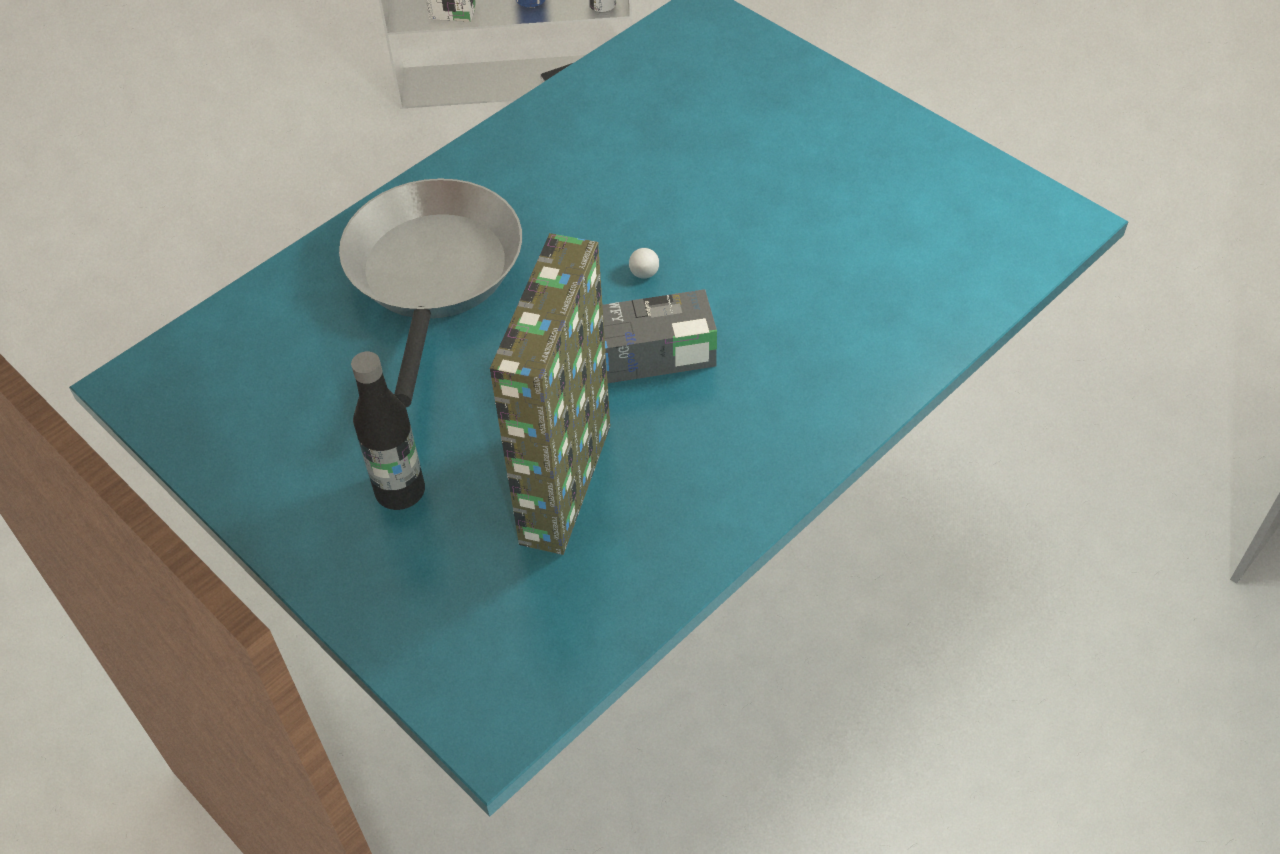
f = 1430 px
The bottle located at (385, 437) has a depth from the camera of 1.57 m.
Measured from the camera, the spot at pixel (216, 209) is 3.34 m away.
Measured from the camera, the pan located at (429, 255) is 1.92 m away.
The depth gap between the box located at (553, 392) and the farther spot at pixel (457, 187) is 0.52 m.
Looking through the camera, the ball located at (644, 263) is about 1.86 m away.
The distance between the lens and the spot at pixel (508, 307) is 1.87 m.
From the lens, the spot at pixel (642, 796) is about 2.43 m away.
